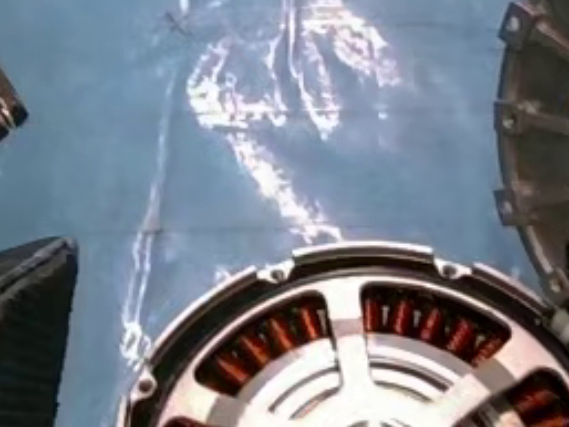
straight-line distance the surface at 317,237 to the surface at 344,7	8.5 centimetres
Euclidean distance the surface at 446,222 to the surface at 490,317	5.0 centimetres
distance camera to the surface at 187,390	16.6 centimetres
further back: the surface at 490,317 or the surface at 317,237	the surface at 317,237
